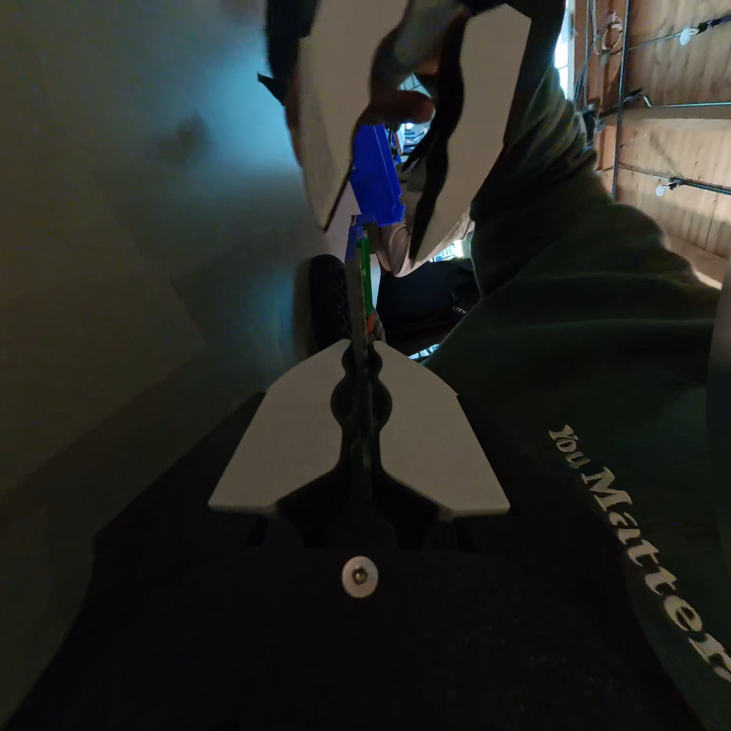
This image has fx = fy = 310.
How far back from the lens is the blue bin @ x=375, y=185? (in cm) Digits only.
57
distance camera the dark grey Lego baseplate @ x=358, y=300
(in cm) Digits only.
11
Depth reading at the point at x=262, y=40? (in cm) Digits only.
30
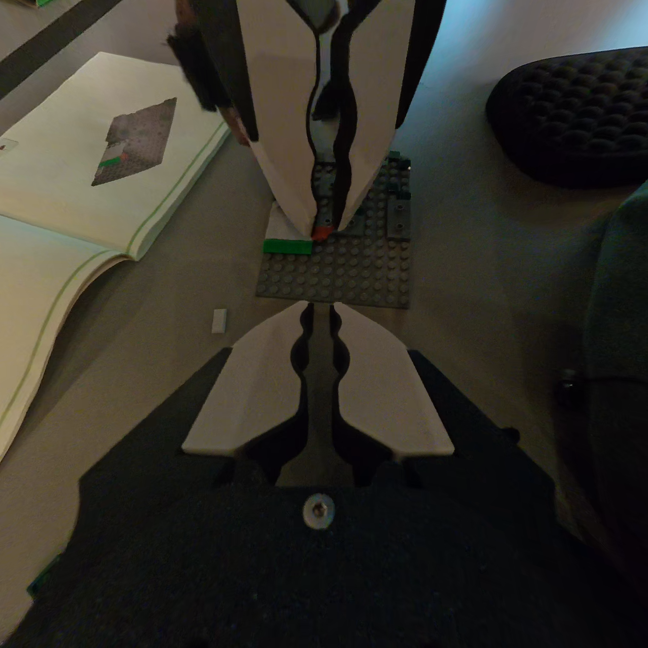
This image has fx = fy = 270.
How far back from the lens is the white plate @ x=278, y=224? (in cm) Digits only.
19
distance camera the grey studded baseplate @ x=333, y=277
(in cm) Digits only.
18
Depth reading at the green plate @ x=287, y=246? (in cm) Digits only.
18
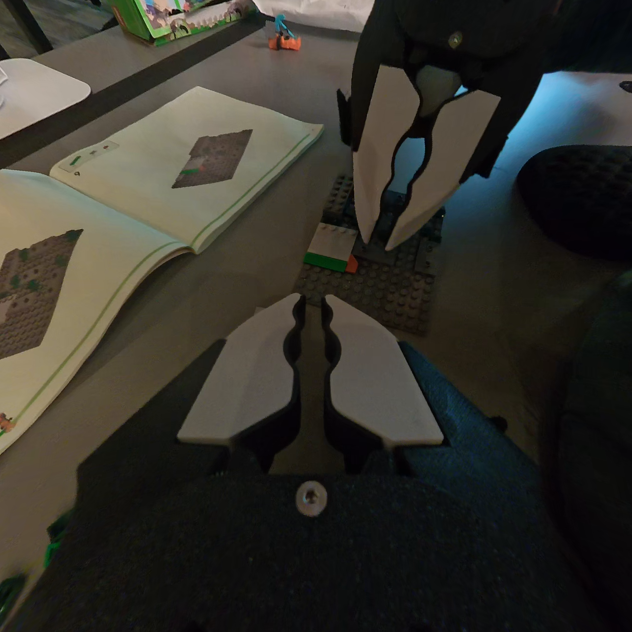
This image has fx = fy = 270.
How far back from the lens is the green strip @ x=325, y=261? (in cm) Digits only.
20
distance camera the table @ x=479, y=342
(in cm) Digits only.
18
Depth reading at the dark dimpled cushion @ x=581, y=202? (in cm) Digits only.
21
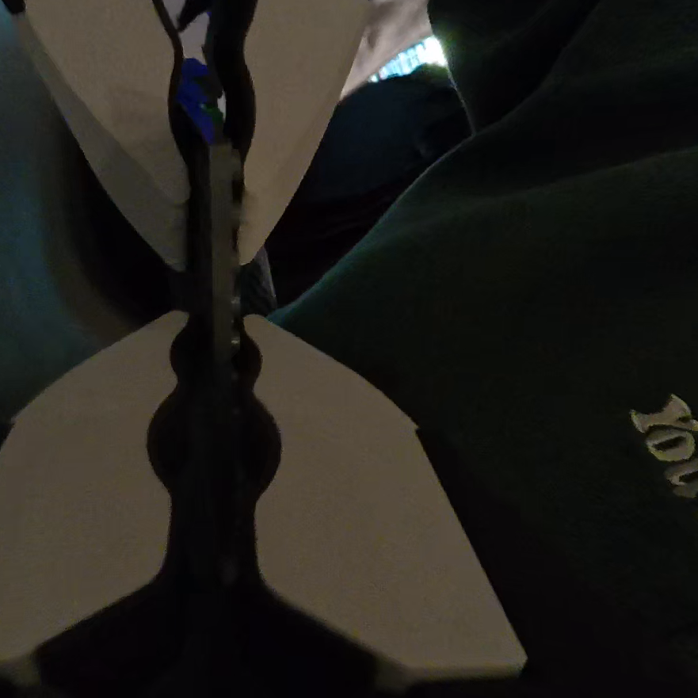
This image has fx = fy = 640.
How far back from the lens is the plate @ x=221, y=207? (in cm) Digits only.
11
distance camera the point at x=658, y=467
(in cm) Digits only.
19
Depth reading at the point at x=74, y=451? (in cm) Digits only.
8
